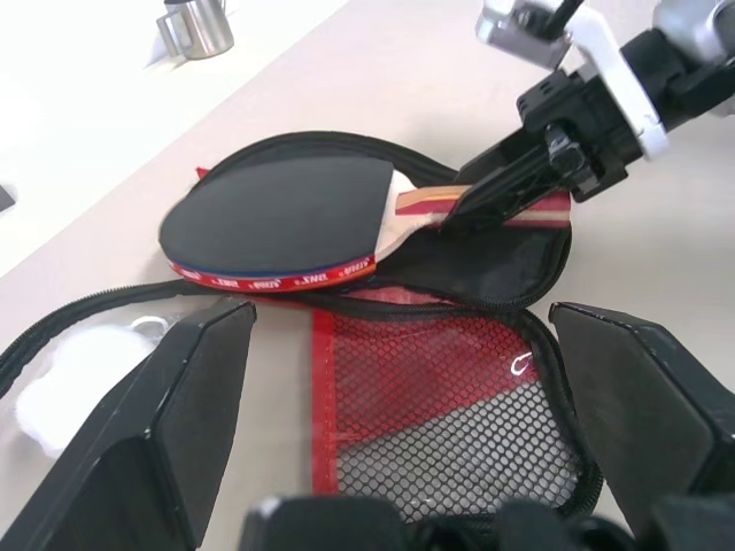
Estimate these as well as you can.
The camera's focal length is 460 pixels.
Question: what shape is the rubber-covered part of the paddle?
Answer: it's a rounded oval that's cut straight across near the handle.

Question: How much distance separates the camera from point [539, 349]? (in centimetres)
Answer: ~21.9 centimetres

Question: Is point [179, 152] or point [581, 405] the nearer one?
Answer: point [581, 405]

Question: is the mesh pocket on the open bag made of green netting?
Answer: no, the netting is black, with red behind part of it.

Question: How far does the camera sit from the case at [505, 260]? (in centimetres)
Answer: ~25.2 centimetres

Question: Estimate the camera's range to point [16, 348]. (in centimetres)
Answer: ~21.3 centimetres

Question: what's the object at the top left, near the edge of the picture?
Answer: a metal mug with a handle

